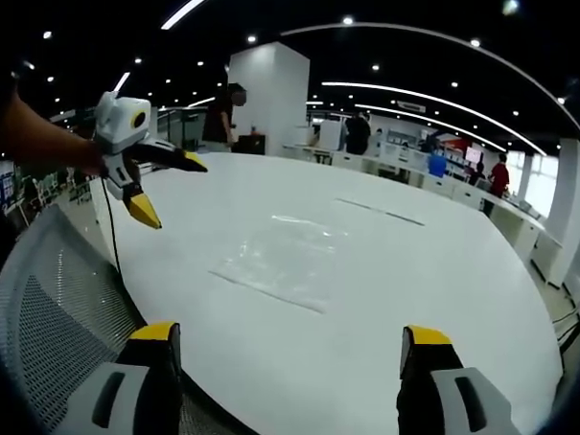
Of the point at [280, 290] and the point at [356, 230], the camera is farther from the point at [356, 230].
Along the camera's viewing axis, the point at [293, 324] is 19.9 cm out.
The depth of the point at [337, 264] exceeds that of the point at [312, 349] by 13.6 cm.
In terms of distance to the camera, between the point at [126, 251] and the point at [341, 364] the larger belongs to the point at [126, 251].
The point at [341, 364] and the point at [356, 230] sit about 30.8 cm from each other.
